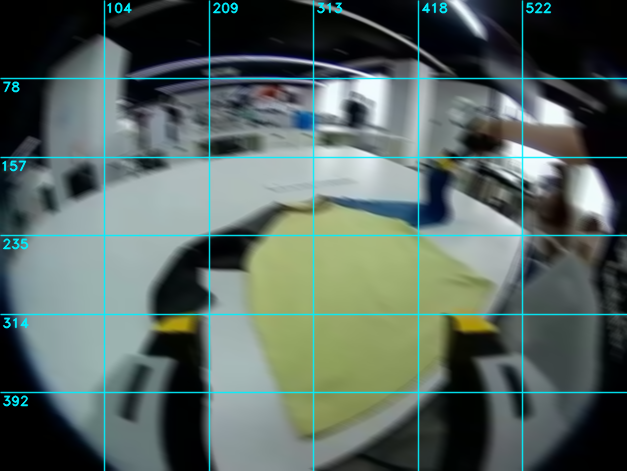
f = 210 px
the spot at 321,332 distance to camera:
22.0 centimeters
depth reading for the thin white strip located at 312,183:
64.9 centimeters
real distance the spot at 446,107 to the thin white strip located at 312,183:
540.7 centimeters
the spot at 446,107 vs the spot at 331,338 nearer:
the spot at 331,338
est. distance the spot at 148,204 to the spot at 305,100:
762.0 centimeters
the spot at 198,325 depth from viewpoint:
8.4 centimeters
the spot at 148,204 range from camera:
46.9 centimeters
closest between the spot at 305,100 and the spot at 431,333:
the spot at 431,333
